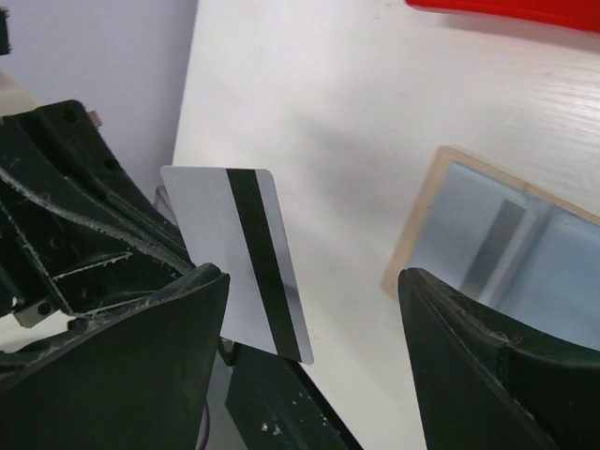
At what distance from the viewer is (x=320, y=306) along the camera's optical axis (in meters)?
0.344

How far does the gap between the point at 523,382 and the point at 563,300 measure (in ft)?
0.504

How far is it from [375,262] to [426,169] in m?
0.076

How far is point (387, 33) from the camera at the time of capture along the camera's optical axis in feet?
0.924

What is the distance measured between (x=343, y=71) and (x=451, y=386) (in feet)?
0.920

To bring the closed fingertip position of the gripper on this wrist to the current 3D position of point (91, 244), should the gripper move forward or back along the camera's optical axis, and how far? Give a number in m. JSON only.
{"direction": "forward", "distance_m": 0.050}

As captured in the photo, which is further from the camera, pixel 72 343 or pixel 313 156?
pixel 313 156

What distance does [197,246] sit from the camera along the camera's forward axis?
0.169 meters

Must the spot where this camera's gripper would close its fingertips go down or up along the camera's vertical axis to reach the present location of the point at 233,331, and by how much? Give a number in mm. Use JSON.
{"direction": "down", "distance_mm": 31}

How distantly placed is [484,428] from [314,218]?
282 millimetres

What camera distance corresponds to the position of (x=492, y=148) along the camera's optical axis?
216 millimetres

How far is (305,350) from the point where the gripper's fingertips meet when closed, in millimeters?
38

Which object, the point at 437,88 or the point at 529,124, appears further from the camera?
the point at 437,88

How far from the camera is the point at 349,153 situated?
31.4cm

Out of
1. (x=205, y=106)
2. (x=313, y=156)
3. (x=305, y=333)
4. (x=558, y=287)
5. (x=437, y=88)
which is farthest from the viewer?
(x=205, y=106)

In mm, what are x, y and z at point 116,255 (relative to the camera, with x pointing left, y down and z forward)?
(86, 14, 193)

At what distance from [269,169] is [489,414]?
0.363 metres

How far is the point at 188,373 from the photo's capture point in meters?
0.106

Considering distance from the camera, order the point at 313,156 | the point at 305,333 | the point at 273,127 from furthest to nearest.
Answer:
the point at 273,127, the point at 313,156, the point at 305,333

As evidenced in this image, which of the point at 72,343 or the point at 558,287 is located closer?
the point at 72,343

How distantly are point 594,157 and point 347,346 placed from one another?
0.210m

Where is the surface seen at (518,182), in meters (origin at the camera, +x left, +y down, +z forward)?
(-0.114, -0.022, 0.204)

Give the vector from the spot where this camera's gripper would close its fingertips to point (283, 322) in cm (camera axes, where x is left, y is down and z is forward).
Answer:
(1.1, 2.2, 1.4)

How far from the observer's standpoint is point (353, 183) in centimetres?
31.0

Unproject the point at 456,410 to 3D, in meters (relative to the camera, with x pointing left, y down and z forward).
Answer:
(-0.034, 0.041, 0.087)

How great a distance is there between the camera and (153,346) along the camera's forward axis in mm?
85

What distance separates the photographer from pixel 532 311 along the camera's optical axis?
0.638ft
